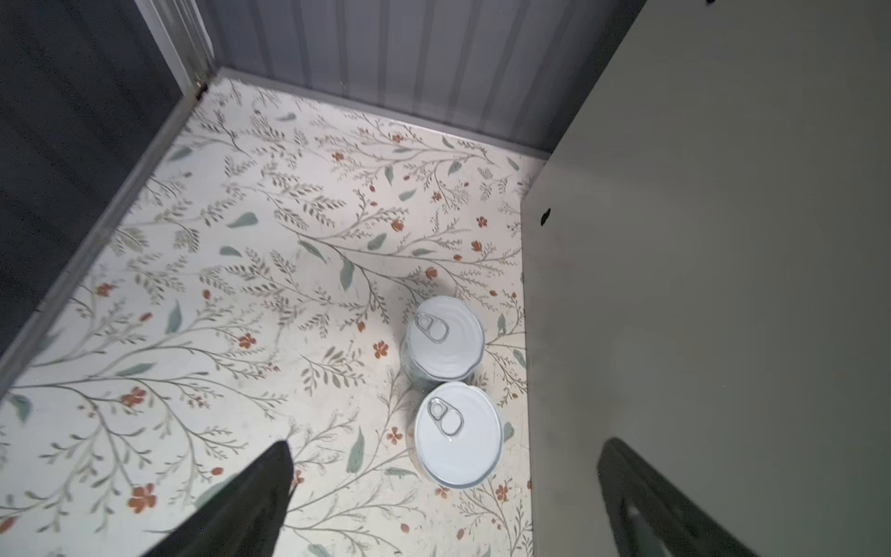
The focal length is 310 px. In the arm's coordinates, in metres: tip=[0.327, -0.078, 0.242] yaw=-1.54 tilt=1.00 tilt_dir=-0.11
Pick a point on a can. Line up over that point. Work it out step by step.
Can: at (443, 343)
Spot straight below the gripper: (392, 467)
Offset right in the image ≈ 0.036 m
Offset up in the image ≈ 0.091 m
Image right, in the arm's axes = (cos(yaw), sin(yaw)) = (cos(-1.54), sin(-1.54)) = (0.031, -1.000)
Image up, in the arm's axes = (-sin(yaw), cos(yaw)) = (1.000, 0.031)
Move = offset right × image right + offset up × image up = 0.036 × (0.031, -1.000) + 0.091 × (1.000, 0.031) = (0.092, -0.033) m
Target = tip + move = (0.327, -0.078) + (0.092, -0.033) = (0.419, -0.111) m
Distance to move = √(0.092² + (-0.033)²) = 0.098 m
Lined up already (within 0.02 m)? 0.098 ≥ 0.02, so no
